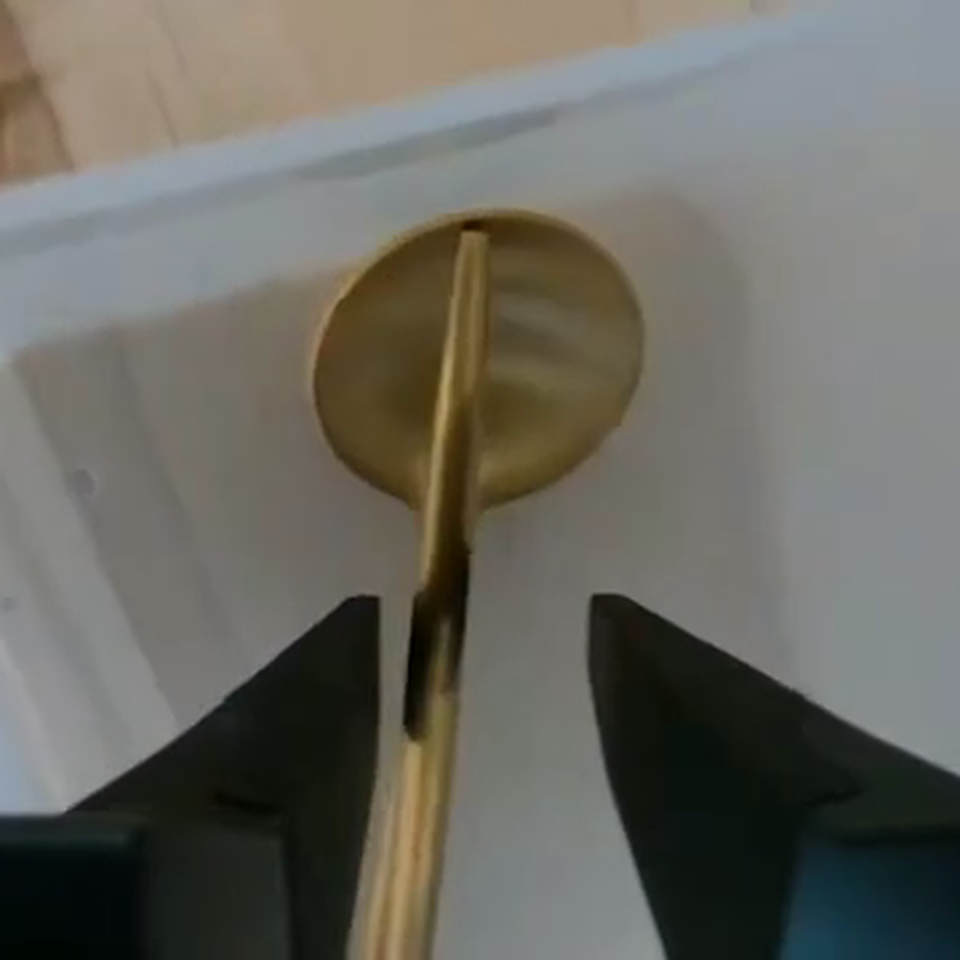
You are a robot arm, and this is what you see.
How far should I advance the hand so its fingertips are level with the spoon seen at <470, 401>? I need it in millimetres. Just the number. 14
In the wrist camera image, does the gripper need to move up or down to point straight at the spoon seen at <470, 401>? up
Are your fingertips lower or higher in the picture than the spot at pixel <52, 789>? higher
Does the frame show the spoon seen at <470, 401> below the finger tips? no
